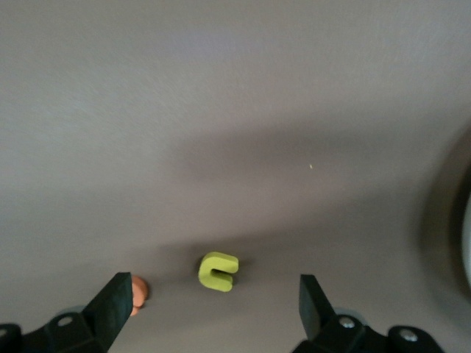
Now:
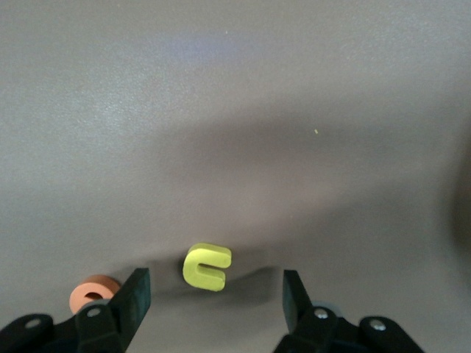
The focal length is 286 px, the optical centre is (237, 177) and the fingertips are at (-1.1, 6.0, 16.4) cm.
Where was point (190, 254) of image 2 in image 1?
[205, 261]
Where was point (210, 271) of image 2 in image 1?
[221, 275]
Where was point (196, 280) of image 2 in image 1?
[209, 282]
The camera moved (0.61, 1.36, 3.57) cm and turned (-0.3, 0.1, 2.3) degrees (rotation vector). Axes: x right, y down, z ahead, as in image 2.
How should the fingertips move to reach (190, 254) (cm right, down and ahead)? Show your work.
Match in image 1: (205, 261)
Lens distortion: small
Without the rotation = (205, 261) rotated by (0.3, -0.1, -2.3) degrees = (208, 261)
Parallax in x = 208 − 190 = 18 px
Pixels from centre = 208 − 237 = -29 px
Depth = (focal length × move right − pixels from centre × move ahead) ÷ parallax = (286 × 0.61 − (-29) × 3.57) ÷ 18 = (174.46 − (-103.53)) ÷ 18 = 277.99 ÷ 18 = 15.4 cm
Right of the camera = (x − centre x) × depth ÷ focal length = (190 − 237) × 15.4 ÷ 286 = -2.5 cm
Down from the camera = (y − centre y) × depth ÷ focal length = (254 − 177) × 15.4 ÷ 286 = 4.1 cm
Offset = (right, down, depth) − fingertips = (-2.5, 4.1, 15.4) − (-1.1, 6.0, 16.4) = (-1.4, -1.9, -1.0) cm
Would the fingertips close on that exact spot? no
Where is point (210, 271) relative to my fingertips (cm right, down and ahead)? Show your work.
Match in image 1: (221, 275)
Lens distortion: small, but there's too little parallax to triangulate reliably
Depth by eye ≈ 15.7 cm
Right of the camera = (x − centre x) × depth ÷ focal length = (210 − 237) × 15.7 ÷ 286 = -1.5 cm
Down from the camera = (y − centre y) × depth ÷ focal length = (271 − 177) × 15.7 ÷ 286 = 5.2 cm
Offset = (right, down, depth) − fingertips = (-1.5, 5.2, 15.7) − (-1.1, 6.0, 16.4) = (-0.4, -0.8, -0.7) cm
Would the fingertips close on that exact spot? yes
